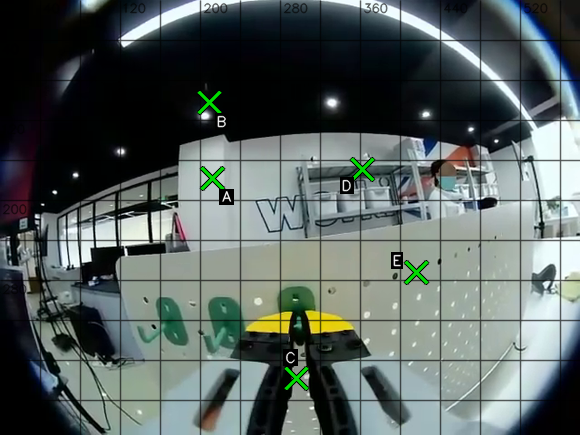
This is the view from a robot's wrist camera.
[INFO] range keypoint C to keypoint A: 249 centimetres
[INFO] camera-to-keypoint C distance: 11 centimetres
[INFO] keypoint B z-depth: 212 centimetres
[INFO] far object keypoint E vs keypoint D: keypoint D
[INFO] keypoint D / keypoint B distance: 231 centimetres
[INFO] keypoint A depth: 226 centimetres
